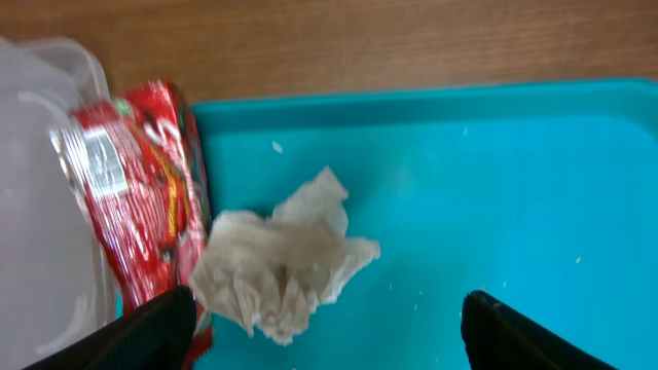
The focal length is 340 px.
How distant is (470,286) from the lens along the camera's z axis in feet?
0.572

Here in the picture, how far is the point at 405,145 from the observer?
181 millimetres

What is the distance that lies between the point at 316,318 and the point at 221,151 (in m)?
0.105

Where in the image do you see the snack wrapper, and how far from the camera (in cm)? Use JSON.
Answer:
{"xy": [144, 195], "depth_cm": 16.0}

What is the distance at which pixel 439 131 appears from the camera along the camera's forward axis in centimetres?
18.0

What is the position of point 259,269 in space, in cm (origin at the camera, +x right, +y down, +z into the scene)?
(-2.8, 3.3, 13.2)

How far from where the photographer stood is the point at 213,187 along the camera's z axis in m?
0.187

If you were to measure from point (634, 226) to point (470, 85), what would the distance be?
0.111m

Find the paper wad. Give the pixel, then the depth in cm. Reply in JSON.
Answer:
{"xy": [283, 261], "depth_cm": 13.4}

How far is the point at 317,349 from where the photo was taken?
0.178 m

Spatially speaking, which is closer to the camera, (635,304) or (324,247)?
(324,247)

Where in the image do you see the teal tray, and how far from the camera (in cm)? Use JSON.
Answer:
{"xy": [494, 185], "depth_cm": 17.6}

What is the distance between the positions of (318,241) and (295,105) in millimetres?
75

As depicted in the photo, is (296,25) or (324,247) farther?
(296,25)

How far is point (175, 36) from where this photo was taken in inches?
7.83

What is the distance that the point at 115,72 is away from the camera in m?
0.201

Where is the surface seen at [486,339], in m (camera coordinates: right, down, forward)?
(0.039, 0.038, 0.082)

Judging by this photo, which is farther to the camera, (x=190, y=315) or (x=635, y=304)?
(x=635, y=304)

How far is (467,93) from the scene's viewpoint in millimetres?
167

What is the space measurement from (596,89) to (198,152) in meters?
0.198
